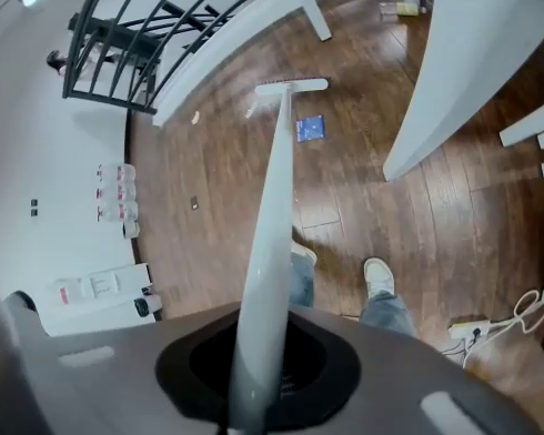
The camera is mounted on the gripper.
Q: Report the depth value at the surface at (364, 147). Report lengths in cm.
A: ~56.6 cm
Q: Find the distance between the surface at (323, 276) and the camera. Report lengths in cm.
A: ~69.3 cm
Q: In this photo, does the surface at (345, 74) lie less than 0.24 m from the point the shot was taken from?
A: no
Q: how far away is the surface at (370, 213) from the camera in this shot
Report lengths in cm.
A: ~58.0 cm
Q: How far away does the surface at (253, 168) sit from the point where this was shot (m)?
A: ~0.840 m
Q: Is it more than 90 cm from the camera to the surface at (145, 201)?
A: yes
